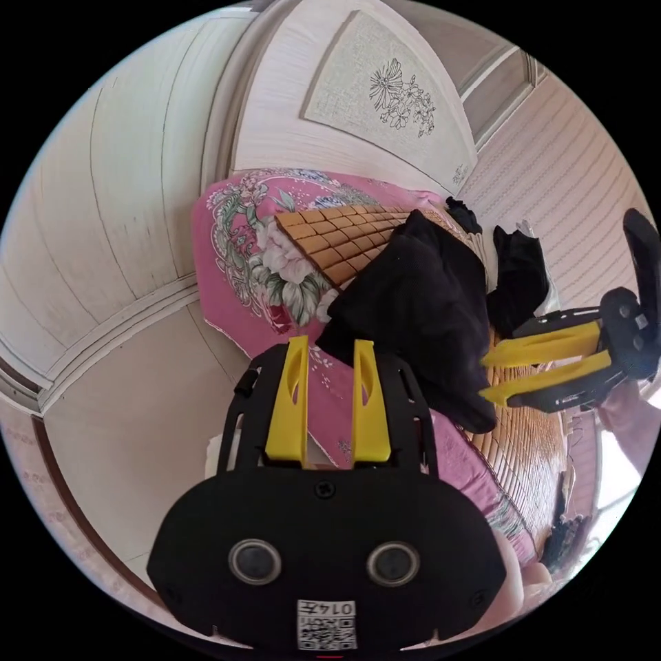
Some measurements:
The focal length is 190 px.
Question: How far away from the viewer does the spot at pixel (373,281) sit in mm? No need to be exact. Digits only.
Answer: 178

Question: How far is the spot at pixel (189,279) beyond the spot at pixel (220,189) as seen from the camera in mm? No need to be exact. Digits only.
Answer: 275

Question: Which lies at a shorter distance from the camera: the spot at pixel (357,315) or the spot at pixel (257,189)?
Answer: spot at pixel (357,315)

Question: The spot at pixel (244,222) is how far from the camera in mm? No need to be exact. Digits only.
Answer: 218

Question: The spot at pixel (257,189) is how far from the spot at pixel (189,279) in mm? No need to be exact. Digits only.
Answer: 447

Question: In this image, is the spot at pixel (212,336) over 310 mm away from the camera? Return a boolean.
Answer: true

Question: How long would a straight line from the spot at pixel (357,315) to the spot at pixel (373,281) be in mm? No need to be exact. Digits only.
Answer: 40

